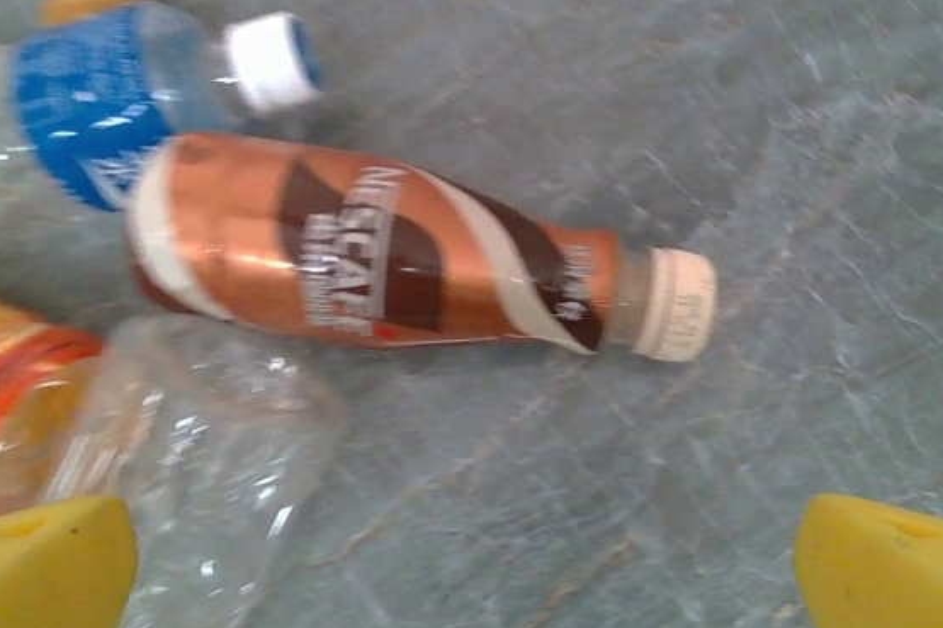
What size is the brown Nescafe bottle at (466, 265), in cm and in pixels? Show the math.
Real size ≈ 16.3 cm
Opposite edges: (127, 212), (715, 304)
Size in pixels = √((715 − 127)² + (304 − 212)²) = 595 px
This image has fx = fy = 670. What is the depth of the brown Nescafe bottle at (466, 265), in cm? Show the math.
Depth = focal length × real size ÷ size in pixels = 670 × 16.3 ÷ 595 = 18.4 cm
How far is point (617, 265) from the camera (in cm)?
18.2
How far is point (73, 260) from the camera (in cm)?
26.0
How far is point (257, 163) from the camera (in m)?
0.186
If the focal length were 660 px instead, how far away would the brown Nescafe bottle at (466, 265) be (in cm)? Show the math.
Depth = focal length × real size ÷ size in pixels = 660 × 16.3 ÷ 595 = 18.1 cm
